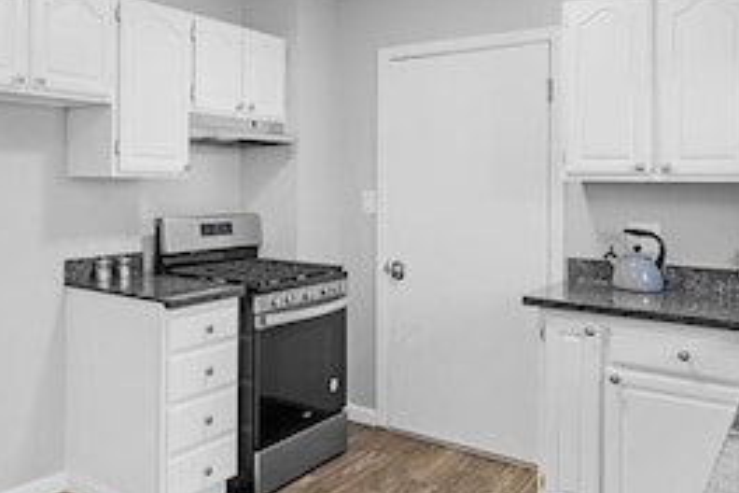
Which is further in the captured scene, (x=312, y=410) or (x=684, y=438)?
(x=312, y=410)

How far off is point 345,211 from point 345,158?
12.2 inches

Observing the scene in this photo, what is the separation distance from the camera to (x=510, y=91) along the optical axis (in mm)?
3876

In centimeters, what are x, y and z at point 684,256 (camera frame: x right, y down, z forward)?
(128, 2, 356)

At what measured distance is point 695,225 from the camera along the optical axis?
3.53 metres

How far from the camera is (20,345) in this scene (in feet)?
9.77

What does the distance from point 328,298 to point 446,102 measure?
1.22 m

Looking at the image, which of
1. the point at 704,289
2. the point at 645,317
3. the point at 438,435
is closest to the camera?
the point at 645,317

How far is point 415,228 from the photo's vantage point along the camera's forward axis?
4147 millimetres

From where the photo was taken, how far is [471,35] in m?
3.94

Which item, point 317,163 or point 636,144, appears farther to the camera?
point 317,163

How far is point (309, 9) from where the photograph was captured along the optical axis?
4.12 meters

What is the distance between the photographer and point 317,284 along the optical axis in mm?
3569

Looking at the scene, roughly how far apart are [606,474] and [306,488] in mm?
1225

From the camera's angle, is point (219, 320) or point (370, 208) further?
point (370, 208)

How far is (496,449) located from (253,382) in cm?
141

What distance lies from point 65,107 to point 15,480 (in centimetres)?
160

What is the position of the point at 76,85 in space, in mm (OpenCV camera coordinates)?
(-1161, -638, 2749)

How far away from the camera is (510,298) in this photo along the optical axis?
3.95 meters

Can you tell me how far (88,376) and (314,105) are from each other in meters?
1.97

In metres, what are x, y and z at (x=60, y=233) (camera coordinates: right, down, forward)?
(-1.38, -0.05, 3.13)

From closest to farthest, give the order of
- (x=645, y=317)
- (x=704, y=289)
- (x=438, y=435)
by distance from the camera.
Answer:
(x=645, y=317)
(x=704, y=289)
(x=438, y=435)

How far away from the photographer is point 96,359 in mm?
3091
